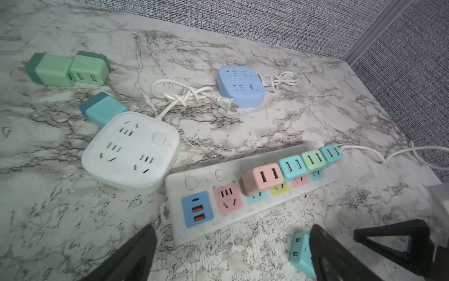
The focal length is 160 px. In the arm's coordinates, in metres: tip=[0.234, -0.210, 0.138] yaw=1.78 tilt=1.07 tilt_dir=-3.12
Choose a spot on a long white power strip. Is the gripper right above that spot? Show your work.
Long white power strip: at (218, 174)
Going straight down, the gripper lands at: (198, 242)
Error right in the picture ≈ 0.016 m
Error up in the picture ≈ 0.073 m
Picture right, in the arm's axes = (cos(yaw), sin(yaw)) = (cos(1.78), sin(1.78)) = (-0.208, 0.978)
Picture up, in the arm's axes = (-sin(yaw), cos(yaw)) = (-0.978, -0.208)
Move = error right * picture right + error up * picture up = 0.016 * (-0.208, 0.978) + 0.073 * (-0.978, -0.208) = (-0.075, 0.000) m
New position = tip + move = (0.234, -0.210) + (-0.075, 0.000) = (0.159, -0.210) m
Length of the move = sqrt((-0.075)^2 + 0.000^2) = 0.075 m
Lined up (within 0.02 m)? 0.075 >= 0.02, so no
